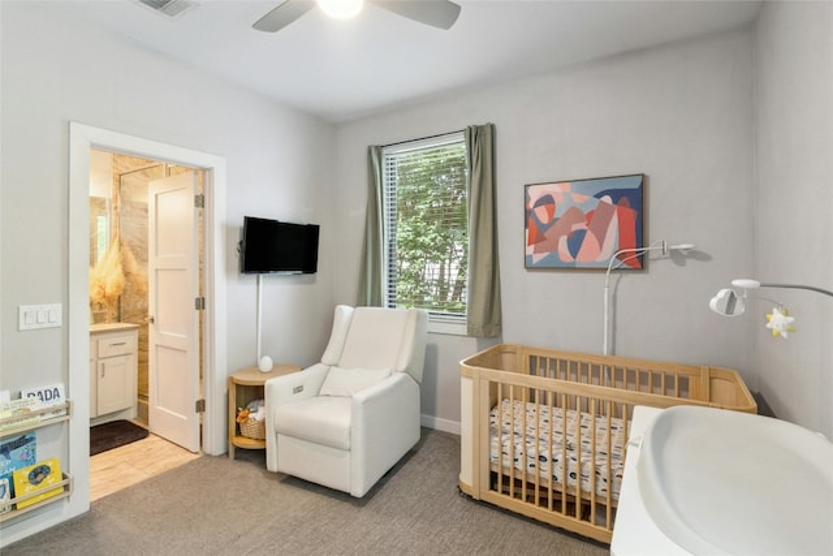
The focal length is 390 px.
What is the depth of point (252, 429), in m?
2.684
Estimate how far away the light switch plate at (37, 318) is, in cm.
198.4
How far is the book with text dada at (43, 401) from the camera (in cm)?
200.2
